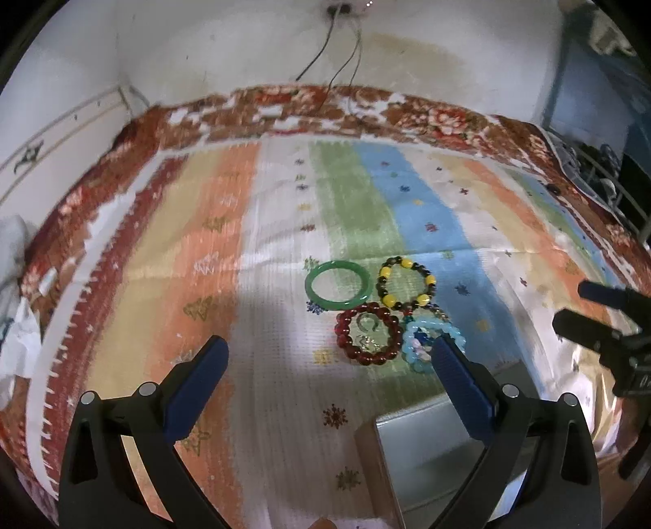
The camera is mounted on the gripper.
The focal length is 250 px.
How much distance separates the camera from the spot at x=308, y=316?
1) 257 millimeters
2) 380 millimeters
3) 173 millimeters
1)
Say the depth of the red floral blanket located at x=325, y=110.
1) 741 millimeters
2) 326 millimeters
3) 491 millimeters
4) 216 millimeters
1)
The striped cloth located at x=203, y=252 is less than 450 millimeters from camera, true?
1) Yes
2) No
1)
